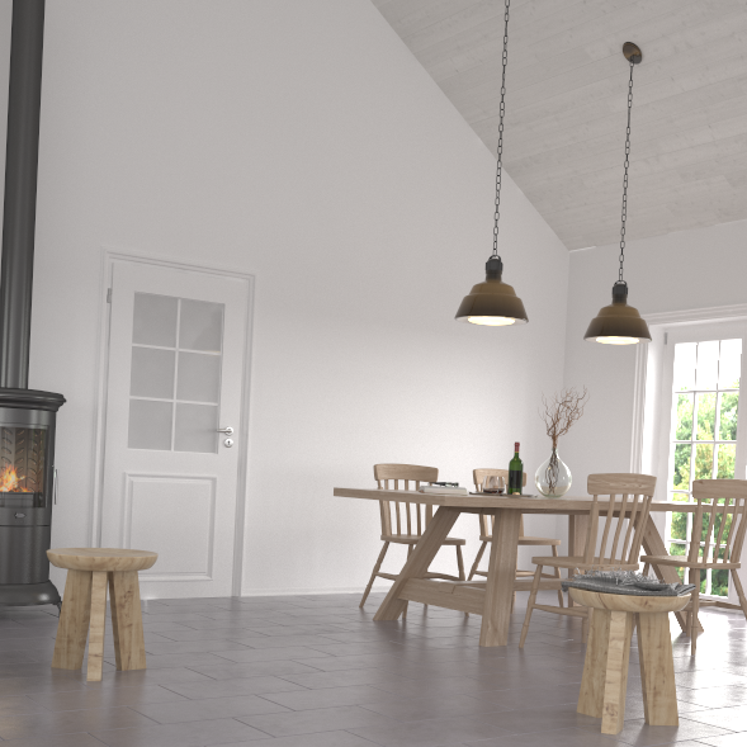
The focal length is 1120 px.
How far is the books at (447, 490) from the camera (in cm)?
603.1
